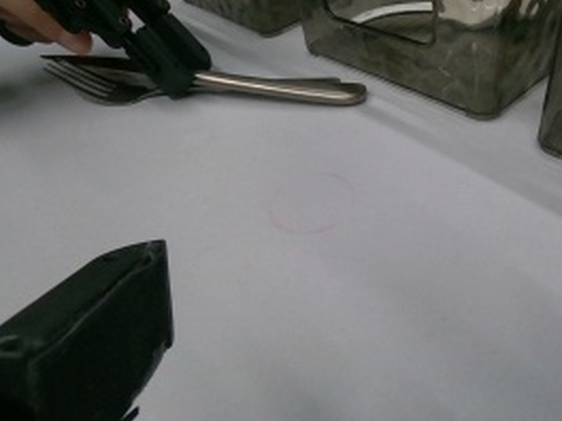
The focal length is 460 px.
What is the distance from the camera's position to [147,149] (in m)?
0.27

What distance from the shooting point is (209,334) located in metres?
0.17

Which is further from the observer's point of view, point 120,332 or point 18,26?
point 18,26

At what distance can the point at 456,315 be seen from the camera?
152 mm

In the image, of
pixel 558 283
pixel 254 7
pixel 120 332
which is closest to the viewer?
pixel 120 332

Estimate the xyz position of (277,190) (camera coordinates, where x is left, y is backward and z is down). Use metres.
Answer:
(0.001, -0.222, -0.009)

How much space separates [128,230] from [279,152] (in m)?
0.08

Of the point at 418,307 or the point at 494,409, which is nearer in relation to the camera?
the point at 494,409

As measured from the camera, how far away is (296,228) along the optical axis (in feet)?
0.66

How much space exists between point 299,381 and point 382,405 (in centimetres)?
2.8

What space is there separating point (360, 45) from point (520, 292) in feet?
0.57

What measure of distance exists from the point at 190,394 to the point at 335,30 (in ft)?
0.72

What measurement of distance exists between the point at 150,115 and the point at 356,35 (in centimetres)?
13.6

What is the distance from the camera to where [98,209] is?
0.801 feet

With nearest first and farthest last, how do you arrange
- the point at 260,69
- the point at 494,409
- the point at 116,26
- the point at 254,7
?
the point at 494,409
the point at 116,26
the point at 260,69
the point at 254,7

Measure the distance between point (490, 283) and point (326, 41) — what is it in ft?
0.64

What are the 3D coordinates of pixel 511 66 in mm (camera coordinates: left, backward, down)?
(-111, -211, -69)

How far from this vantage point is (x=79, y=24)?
0.30 meters

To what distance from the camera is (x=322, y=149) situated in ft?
0.78

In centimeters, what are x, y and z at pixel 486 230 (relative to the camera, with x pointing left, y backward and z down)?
(-8.2, -17.5, 0.8)

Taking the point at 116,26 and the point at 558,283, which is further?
the point at 116,26

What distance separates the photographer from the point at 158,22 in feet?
0.99

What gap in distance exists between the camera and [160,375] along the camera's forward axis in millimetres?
166
